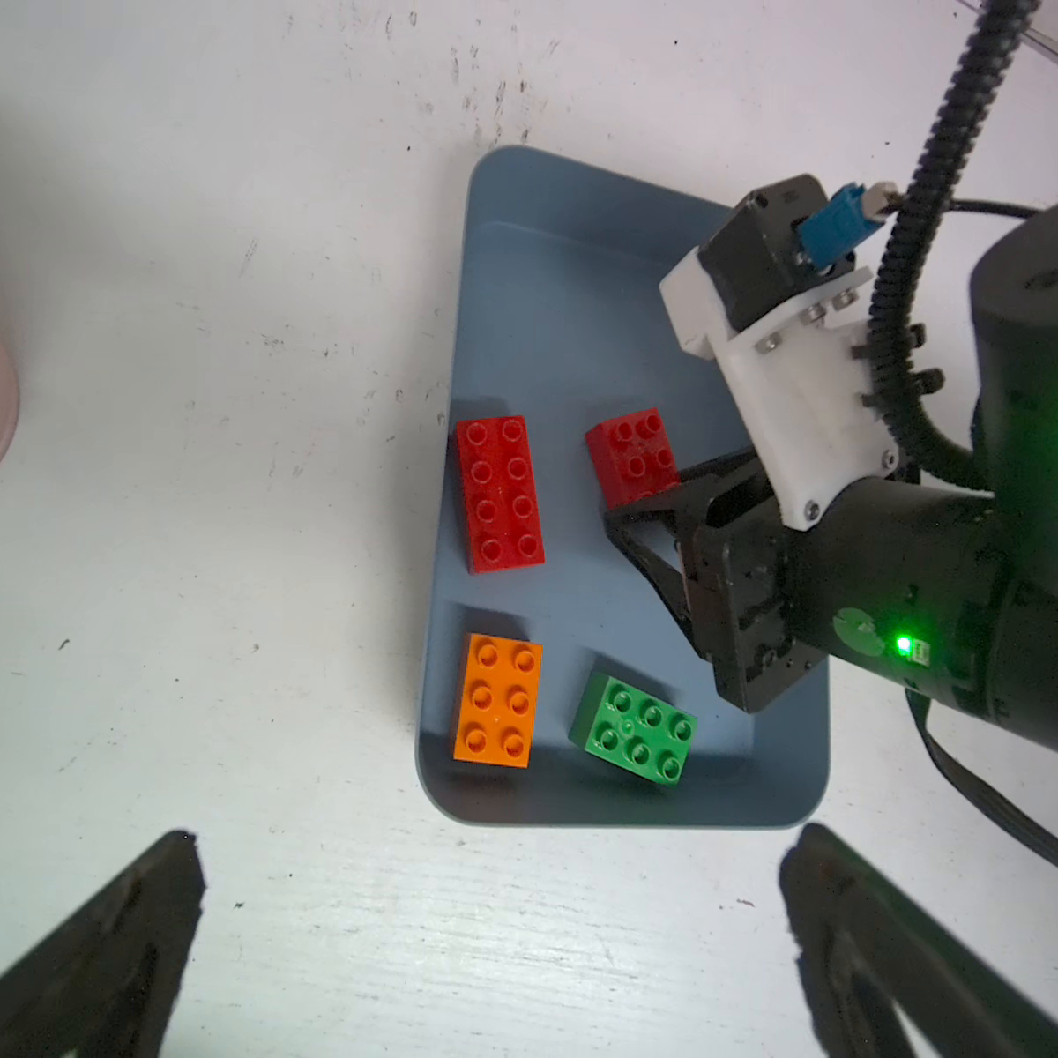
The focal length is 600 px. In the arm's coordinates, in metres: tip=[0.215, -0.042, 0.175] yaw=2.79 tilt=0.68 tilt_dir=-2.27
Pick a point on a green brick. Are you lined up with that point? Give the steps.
Green brick: pixel (628, 729)
Where the gripper would land if lowered straight down: (394, 714)
Offset right in the image ~ 0.100 m
Offset up in the image ~ -0.008 m
Image right, in the arm's axes = (cos(yaw), sin(yaw)) = (cos(2.79), sin(2.79)) = (-0.939, 0.344)
Image up, in the arm's axes = (-sin(yaw), cos(yaw)) = (-0.344, -0.939)
Move = offset right * image right + offset up * image up = 0.100 * (-0.939, 0.344) + (-0.008) * (-0.344, -0.939) = (-0.091, 0.042) m
New position = tip + move = (0.215, -0.042) + (-0.091, 0.042) = (0.124, 0.000) m
Length of the move = sqrt((-0.091)**2 + 0.042**2) = 0.100 m
Lined up (within 0.02 m)? 0.100 >= 0.02, so no
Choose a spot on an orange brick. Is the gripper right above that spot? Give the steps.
Orange brick: pixel (504, 663)
Where the gripper would land if lowered straight down: (394, 714)
Offset right in the image ~ 0.044 m
Offset up in the image ~ 0.020 m
Image right, in the arm's axes = (cos(yaw), sin(yaw)) = (cos(2.79), sin(2.79)) = (-0.939, 0.344)
Image up, in the arm's axes = (-sin(yaw), cos(yaw)) = (-0.344, -0.939)
Move = offset right * image right + offset up * image up = 0.044 * (-0.939, 0.344) + 0.020 * (-0.344, -0.939) = (-0.048, -0.004) m
New position = tip + move = (0.215, -0.042) + (-0.048, -0.004) = (0.167, -0.046) m
Length of the move = sqrt((-0.048)**2 + (-0.004)**2) = 0.048 m
Lined up (within 0.02 m)? 0.048 >= 0.02, so no
